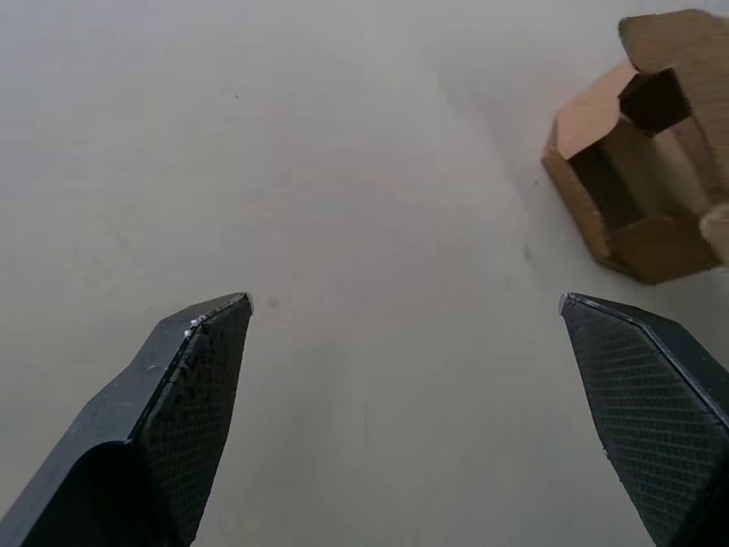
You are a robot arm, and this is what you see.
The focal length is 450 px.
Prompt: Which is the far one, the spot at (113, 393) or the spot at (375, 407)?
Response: the spot at (375, 407)

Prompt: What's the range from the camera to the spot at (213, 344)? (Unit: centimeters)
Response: 7.7 cm

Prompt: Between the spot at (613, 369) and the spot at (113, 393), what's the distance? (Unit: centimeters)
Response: 8.2 cm

